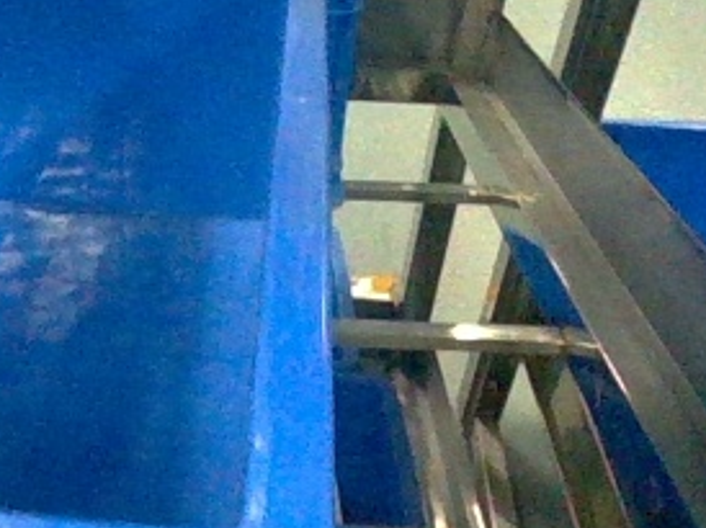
Depth comparison between the surface at column 320, row 439 and the surface at column 132, row 441: which is farther? Tell me briefly.

The surface at column 132, row 441.

Who's closer to the camera, the surface at column 593, row 307 or the surface at column 186, row 413? Answer in a sentence.

The surface at column 186, row 413 is closest.

Distance from the surface at column 96, row 449 to the surface at column 320, row 439? Tell me briefly.

About 27 cm apart.

How far does the camera sit from the surface at column 101, row 423? Answer in a sentence.

Its depth is about 47 cm.

how far between the surface at column 593, row 307 and the surface at column 101, row 423
Answer in a sentence.

It comes to 33 cm.

What is the distance between the camera and the surface at column 155, row 379? Answer in a sentence.

That's 51 cm.

how far away is the surface at column 96, row 449 from the camera in this shot
Answer in a sentence.

Its depth is about 46 cm.

Tell me the distance between the surface at column 132, row 441 and the surface at column 155, row 379. Answer in a sentence.

My estimate is 5 cm.

